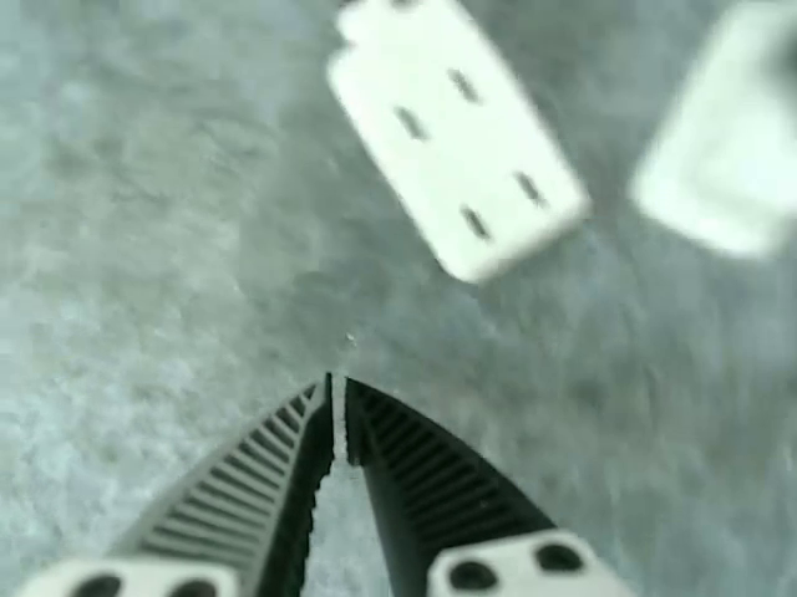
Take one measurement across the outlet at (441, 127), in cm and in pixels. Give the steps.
Actual size ≈ 2.9 cm
Edge pixels: (379, 168), (511, 83)
Size in pixels = √((511 - 379)² + (168 - 83)²) = 157 px
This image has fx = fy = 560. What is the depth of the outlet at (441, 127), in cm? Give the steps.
Depth = focal length × actual size / size in pixels = 560 × 2.9 / 157 = 10.3 cm
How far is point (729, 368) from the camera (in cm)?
12.5
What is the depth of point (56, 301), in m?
0.135
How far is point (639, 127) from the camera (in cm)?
11.9
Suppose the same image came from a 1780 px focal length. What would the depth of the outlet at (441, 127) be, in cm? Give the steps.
Depth = focal length × actual size / size in pixels = 1780 × 2.9 / 157 = 32.9 cm
